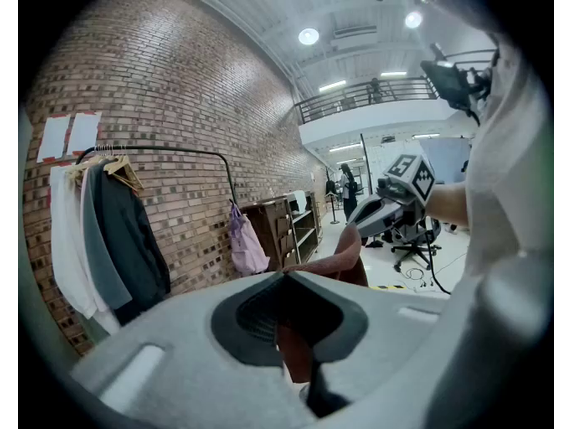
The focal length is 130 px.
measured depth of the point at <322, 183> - 5.3 meters.
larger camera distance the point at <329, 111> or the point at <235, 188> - The point at <329, 111>.
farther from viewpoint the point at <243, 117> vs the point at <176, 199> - The point at <243, 117>.
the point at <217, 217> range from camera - 1.1 meters.
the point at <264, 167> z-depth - 1.8 meters.
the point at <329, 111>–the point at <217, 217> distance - 4.3 meters.
